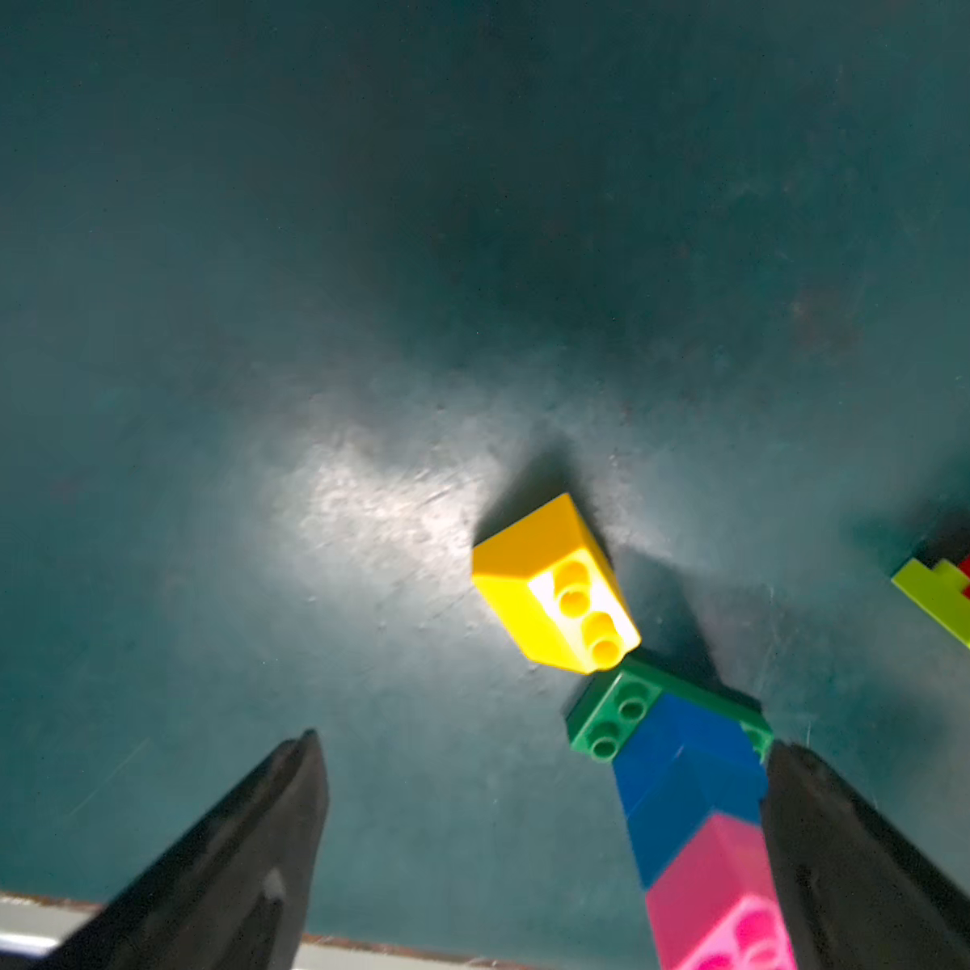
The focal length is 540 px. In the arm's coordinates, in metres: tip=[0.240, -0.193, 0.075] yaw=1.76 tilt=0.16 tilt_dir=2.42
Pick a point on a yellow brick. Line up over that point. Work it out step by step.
Yellow brick: pixel (546, 584)
Where the gripper would land: (526, 624)
Gap right in the image ≈ 0.005 m
Gap up in the image ≈ 0.013 m
Image right, in the arm's axes = (cos(yaw), sin(yaw)) = (cos(1.76), sin(1.76)) = (-0.188, 0.982)
Image up, in the arm's axes = (-sin(yaw), cos(yaw)) = (-0.982, -0.188)
Move = gap right × image right + gap up × image up = 0.005 × (-0.188, 0.982) + 0.013 × (-0.982, -0.188) = (-0.014, 0.002) m
Goal = tip + move = (0.240, -0.193) + (-0.014, 0.002) = (0.226, -0.191) m
Distance to move = √((-0.014)² + 0.002²) = 0.014 m
Already lined up (within 0.02 m)? 0.014 < 0.02, so yes
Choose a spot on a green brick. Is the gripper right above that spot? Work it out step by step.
Green brick: pixel (622, 692)
Where the gripper would land: (526, 624)
Gap right in the image ≈ 0.030 m
Gap up in the image ≈ -0.035 m
Image right, in the arm's axes = (cos(yaw), sin(yaw)) = (cos(1.76), sin(1.76)) = (-0.188, 0.982)
Image up, in the arm's axes = (-sin(yaw), cos(yaw)) = (-0.982, -0.188)
Move = gap right × image right + gap up × image up = 0.030 × (-0.188, 0.982) + (-0.035) × (-0.982, -0.188) = (0.029, 0.036) m
Goal = tip + move = (0.240, -0.193) + (0.029, 0.036) = (0.269, -0.157) m
Distance to move = √(0.029² + 0.036²) = 0.046 m
Lined up (within 0.02 m)? 0.046 ≥ 0.02, so no
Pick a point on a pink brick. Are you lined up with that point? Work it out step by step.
Pink brick: pixel (713, 907)
Where the gripper would land: (526, 624)
Gap right in the image ≈ 0.038 m
Gap up in the image ≈ -0.047 m
Image right, in the arm's axes = (cos(yaw), sin(yaw)) = (cos(1.76), sin(1.76)) = (-0.188, 0.982)
Image up, in the arm's axes = (-sin(yaw), cos(yaw)) = (-0.982, -0.188)
Move = gap right × image right + gap up × image up = 0.038 × (-0.188, 0.982) + (-0.047) × (-0.982, -0.188) = (0.039, 0.046) m
Goal = tip + move = (0.240, -0.193) + (0.039, 0.046) = (0.279, -0.147) m
Distance to move = √(0.039² + 0.046²) = 0.060 m
Lined up (within 0.02 m)? 0.060 ≥ 0.02, so no
